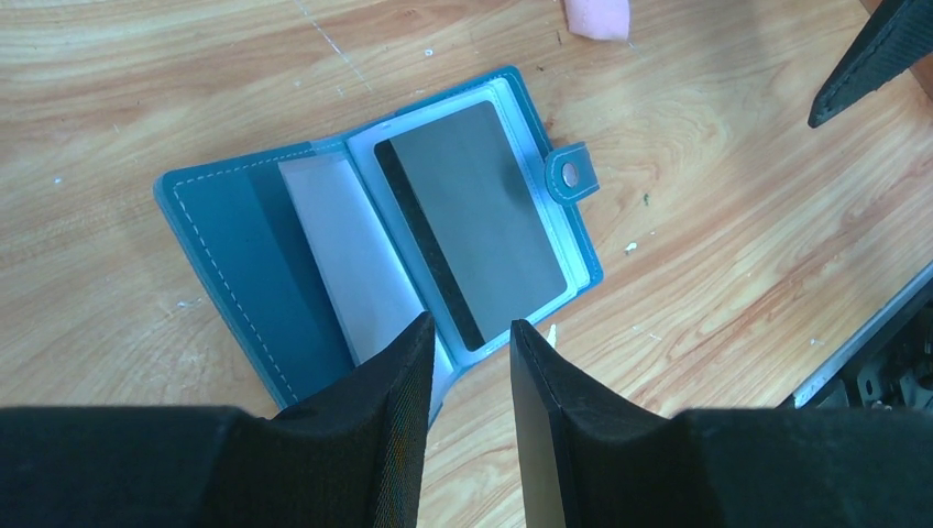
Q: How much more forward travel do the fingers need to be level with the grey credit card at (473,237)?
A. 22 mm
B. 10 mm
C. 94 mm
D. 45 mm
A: D
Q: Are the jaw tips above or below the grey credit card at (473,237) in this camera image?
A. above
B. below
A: B
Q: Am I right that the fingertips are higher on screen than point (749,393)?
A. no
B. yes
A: B
